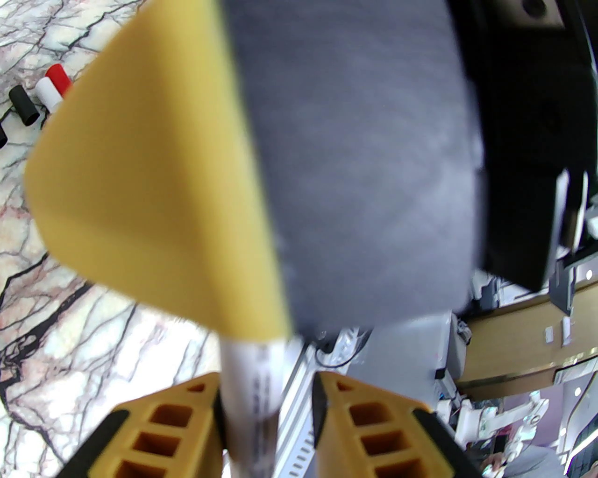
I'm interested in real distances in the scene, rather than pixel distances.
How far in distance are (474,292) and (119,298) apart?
131.6 centimetres

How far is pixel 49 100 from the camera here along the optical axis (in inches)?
7.11

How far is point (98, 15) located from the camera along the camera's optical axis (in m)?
0.234

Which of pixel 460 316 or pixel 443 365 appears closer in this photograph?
pixel 443 365

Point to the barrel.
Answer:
(250, 383)

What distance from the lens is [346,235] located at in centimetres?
3.1

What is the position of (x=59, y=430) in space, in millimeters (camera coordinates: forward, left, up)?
(134, 145, -137)

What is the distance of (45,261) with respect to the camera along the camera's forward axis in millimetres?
170

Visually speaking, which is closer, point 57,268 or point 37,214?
point 37,214

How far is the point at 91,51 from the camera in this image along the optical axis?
22.5cm

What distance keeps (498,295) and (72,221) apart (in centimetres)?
392.8

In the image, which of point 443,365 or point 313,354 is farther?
point 443,365

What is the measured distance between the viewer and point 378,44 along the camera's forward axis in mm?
27

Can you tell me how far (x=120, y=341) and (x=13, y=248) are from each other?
0.103m

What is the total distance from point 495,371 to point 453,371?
534 mm

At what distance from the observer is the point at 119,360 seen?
7.43 inches

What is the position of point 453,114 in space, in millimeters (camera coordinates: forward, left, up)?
(31, -22, 14)

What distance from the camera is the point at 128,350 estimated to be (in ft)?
0.643
